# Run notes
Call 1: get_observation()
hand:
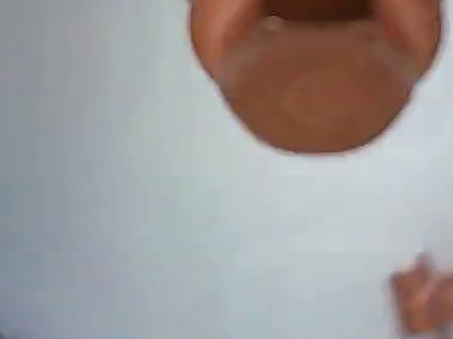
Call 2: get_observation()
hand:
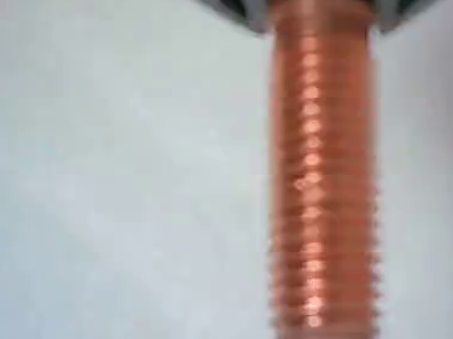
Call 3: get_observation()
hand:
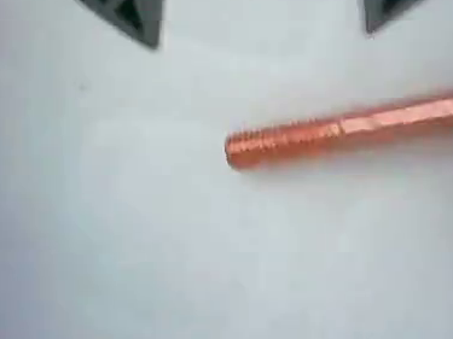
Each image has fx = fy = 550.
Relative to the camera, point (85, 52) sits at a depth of 10.1 inches.
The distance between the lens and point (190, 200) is 11.0 inches.
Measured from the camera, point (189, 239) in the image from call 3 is 11.1 inches away.
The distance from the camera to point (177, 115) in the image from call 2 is 6.3 inches.
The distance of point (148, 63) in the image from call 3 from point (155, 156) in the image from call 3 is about 1.8 inches.
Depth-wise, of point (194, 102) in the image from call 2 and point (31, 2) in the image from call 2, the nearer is point (31, 2) in the image from call 2.
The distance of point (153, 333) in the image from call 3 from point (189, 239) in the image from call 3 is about 2.0 inches.
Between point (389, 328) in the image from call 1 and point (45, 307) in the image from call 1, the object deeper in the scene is point (389, 328) in the image from call 1.
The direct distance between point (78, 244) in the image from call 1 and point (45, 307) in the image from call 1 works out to 1.3 inches.
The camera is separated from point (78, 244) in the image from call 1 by 9.8 inches.
